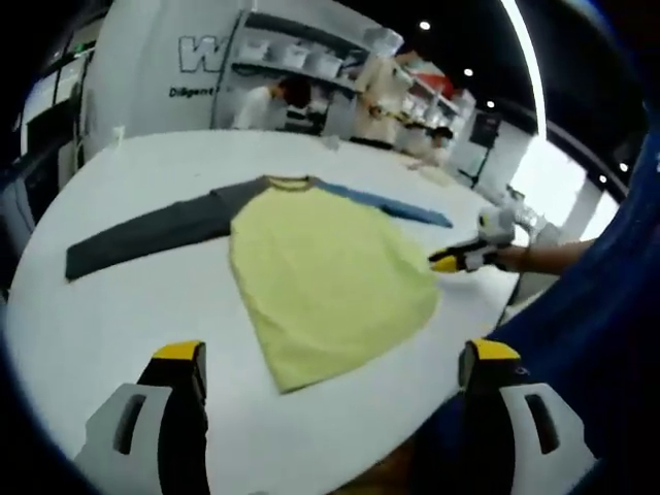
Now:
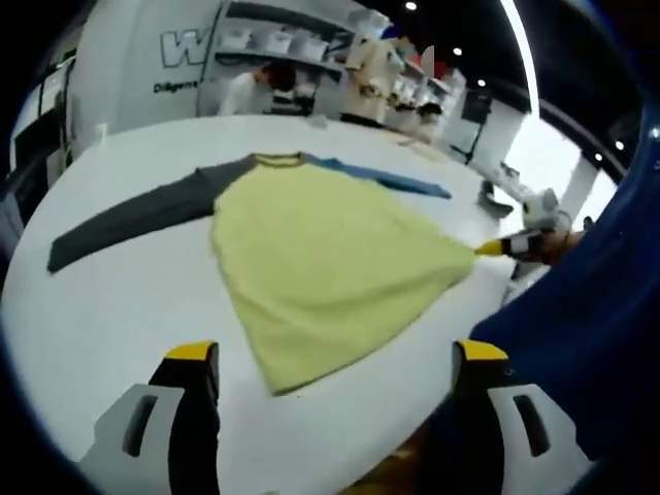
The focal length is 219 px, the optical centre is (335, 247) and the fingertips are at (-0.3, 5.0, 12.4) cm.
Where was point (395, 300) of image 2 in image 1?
[393, 325]
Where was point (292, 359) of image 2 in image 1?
[301, 364]
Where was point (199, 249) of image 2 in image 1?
[217, 267]
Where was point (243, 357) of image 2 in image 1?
[259, 366]
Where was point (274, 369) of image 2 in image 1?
[285, 375]
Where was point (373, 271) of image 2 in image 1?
[375, 299]
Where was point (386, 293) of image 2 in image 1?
[384, 317]
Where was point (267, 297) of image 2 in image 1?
[280, 315]
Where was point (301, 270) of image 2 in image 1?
[312, 294]
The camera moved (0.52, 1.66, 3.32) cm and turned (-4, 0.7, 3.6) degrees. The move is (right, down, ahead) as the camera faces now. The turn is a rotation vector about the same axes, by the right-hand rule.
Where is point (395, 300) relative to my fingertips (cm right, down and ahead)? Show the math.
In image 1: (393, 325)
Lens distortion: small
With the camera's turn undone = (393, 325) rotated by (4, -0.7, -3.6) degrees = (393, 304)
Parallax in y = 304 - 300 = 4 px, too small to triangulate
Depth by eye ≈ 23.5 cm
Right of the camera ≈ 6.8 cm
Down from the camera ≈ 5.9 cm
Offset = (right, down, depth) - fingertips = (6.8, 5.9, 23.5) - (-0.3, 5.0, 12.4) = (7.1, 0.9, 11.1) cm
Would closing now pinch that exact spot? no
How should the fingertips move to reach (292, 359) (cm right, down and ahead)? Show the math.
In image 1: (301, 364)
Lens distortion: significant, but it mostly cancels in the depth
With the camera's turn undone = (301, 364) rotated by (4, -0.7, -3.6) degrees = (306, 347)
Parallax in x = 306 - 292 = 14 px
Pixels from centre = 306 - 335 = -29 px
Depth = (focal length × move right - pixels from centre × move ahead) / parallax = (219 × 0.52 - (-29) × 3.32) / 14 = (113.88 - (-96.28)) / 14 = 210.16 / 14 = 15.0 cm
Right of the camera ≈ -3.2 cm
Down from the camera ≈ 8.5 cm
Offset = (right, down, depth) - fingertips = (-3.2, 8.5, 15.0) - (-0.3, 5.0, 12.4) = (-2.9, 3.5, 2.6) cm
Would closing now pinch that exact spot? no
